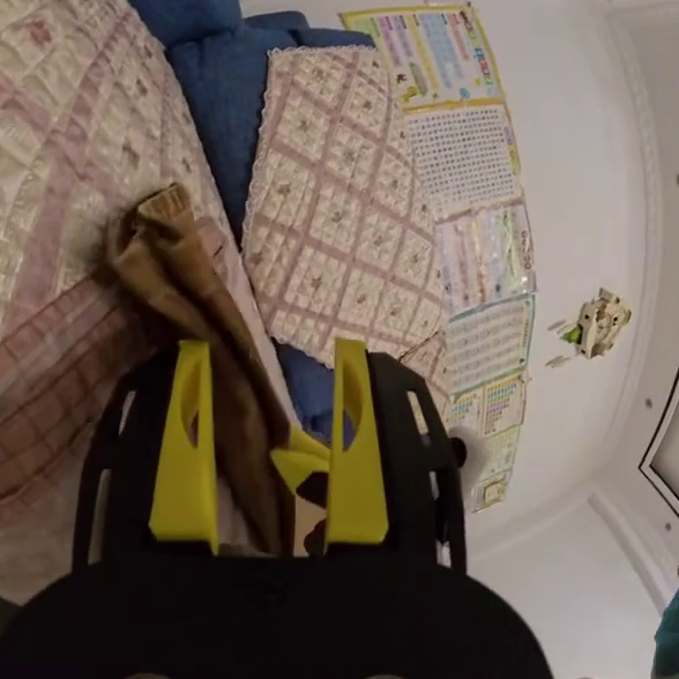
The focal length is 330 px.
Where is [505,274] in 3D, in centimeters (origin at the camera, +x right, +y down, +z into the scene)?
(144.4, -54.7, 262.7)

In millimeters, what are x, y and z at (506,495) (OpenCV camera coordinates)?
(2487, 2193, 4125)

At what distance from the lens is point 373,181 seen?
141.2 cm

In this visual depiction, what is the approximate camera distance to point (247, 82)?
0.950 metres

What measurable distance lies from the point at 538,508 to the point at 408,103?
5870mm

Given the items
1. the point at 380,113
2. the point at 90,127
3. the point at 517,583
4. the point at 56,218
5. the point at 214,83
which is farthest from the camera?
the point at 517,583

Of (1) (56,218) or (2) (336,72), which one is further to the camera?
(2) (336,72)

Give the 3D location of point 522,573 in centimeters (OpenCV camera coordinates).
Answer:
(291.2, 338.9, 376.2)

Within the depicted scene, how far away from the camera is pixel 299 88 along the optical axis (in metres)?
1.086

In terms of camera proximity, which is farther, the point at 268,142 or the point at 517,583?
the point at 517,583

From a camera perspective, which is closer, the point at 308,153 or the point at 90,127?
the point at 90,127

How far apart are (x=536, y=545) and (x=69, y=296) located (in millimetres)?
6017

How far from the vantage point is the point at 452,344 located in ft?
9.070

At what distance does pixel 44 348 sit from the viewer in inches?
8.05

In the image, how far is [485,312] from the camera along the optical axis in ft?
9.034

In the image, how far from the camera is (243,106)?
974 millimetres

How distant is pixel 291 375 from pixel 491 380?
2.360 m

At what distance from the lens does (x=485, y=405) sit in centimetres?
323.7

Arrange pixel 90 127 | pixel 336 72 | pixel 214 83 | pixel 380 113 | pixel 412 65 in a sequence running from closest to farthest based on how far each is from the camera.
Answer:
1. pixel 90 127
2. pixel 214 83
3. pixel 336 72
4. pixel 380 113
5. pixel 412 65

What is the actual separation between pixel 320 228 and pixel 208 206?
49.4 cm

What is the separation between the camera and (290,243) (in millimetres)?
1250

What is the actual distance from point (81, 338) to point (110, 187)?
25.5 cm

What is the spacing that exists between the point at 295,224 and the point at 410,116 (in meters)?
1.449
